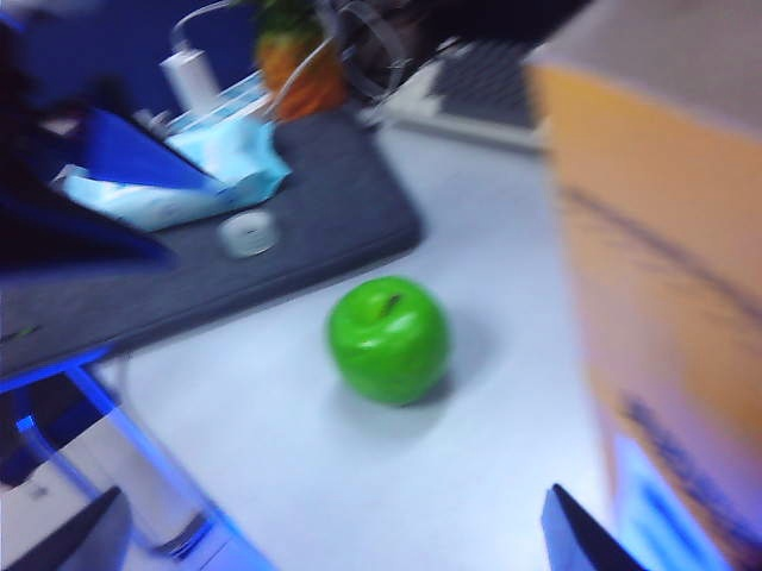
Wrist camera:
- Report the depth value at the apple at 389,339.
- 323 millimeters.
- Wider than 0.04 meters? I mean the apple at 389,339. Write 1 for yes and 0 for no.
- 1
